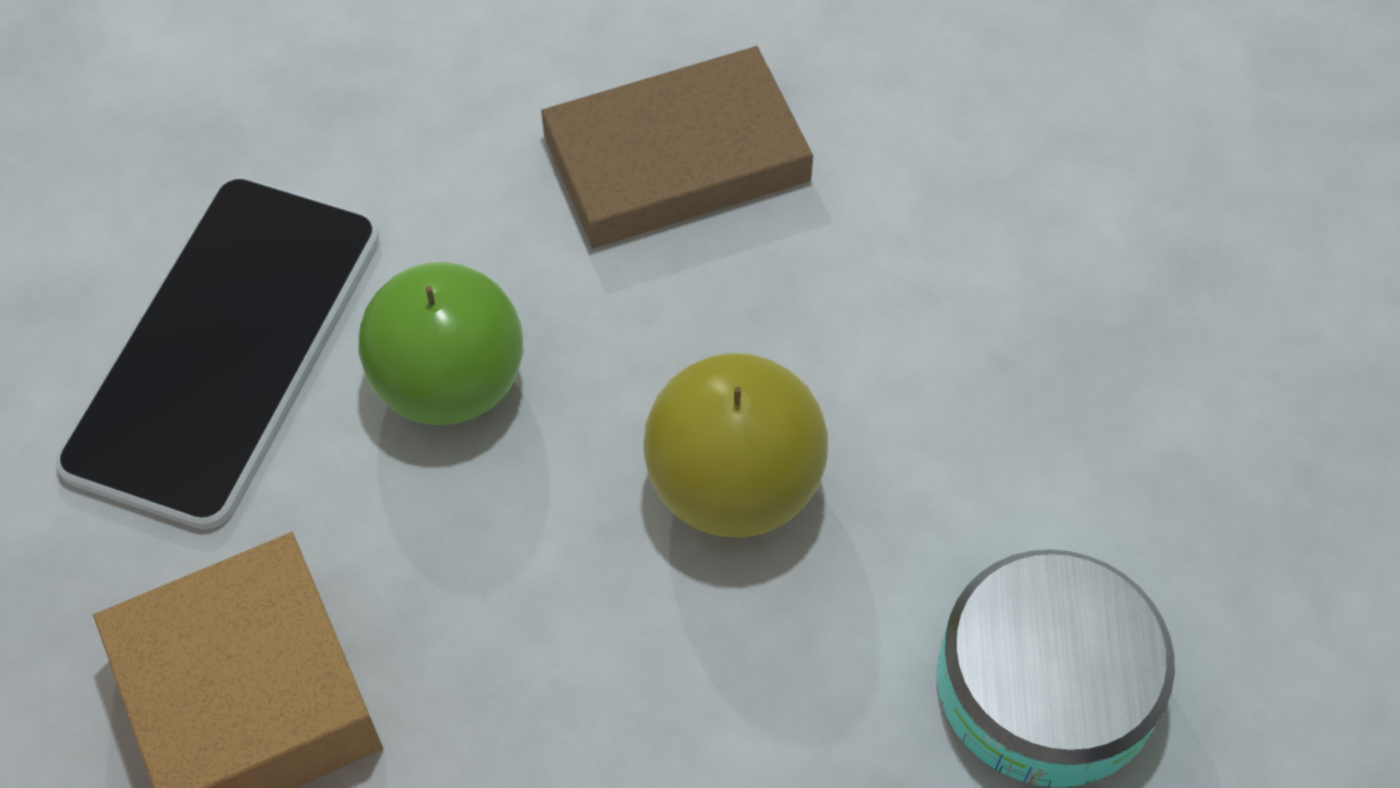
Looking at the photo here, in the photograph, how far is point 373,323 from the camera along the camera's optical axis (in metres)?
0.746

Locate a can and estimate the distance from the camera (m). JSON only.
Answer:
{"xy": [1054, 668], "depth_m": 0.692}

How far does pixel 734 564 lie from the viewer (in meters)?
0.752

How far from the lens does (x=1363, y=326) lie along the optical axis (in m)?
0.807

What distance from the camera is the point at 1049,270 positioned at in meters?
0.822

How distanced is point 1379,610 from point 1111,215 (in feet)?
0.680

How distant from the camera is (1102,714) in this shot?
2.243 feet

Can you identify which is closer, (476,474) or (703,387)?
(703,387)

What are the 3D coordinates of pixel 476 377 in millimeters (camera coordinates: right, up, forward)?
(-88, 6, 743)

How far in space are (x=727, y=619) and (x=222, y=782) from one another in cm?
19.9

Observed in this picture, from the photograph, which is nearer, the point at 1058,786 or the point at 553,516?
the point at 1058,786

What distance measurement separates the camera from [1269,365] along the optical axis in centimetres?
79.8

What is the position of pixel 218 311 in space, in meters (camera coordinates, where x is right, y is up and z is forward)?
(-0.204, 0.035, 0.801)

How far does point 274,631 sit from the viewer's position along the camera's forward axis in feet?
2.290

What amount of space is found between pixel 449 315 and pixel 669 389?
9.2 cm

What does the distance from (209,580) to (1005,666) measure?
0.298m

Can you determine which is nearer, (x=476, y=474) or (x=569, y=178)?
(x=476, y=474)

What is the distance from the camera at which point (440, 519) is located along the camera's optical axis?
762mm
